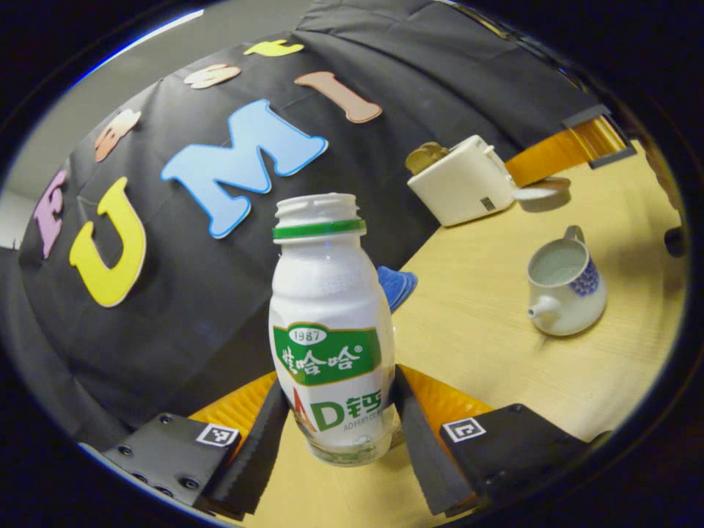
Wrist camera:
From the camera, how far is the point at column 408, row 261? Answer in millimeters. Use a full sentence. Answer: In camera coordinates, the point at column 408, row 261 has a depth of 559mm.
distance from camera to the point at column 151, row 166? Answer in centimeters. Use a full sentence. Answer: In camera coordinates, the point at column 151, row 166 has a depth of 40.1cm.
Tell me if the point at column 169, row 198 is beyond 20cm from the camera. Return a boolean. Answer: true
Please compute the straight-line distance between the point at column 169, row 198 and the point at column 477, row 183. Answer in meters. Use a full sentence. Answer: The distance from the point at column 169, row 198 to the point at column 477, row 183 is 0.675m.
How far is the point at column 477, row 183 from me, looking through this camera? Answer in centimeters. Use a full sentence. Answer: The z-distance from the camera to the point at column 477, row 183 is 36.9cm.
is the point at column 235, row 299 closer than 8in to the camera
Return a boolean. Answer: false
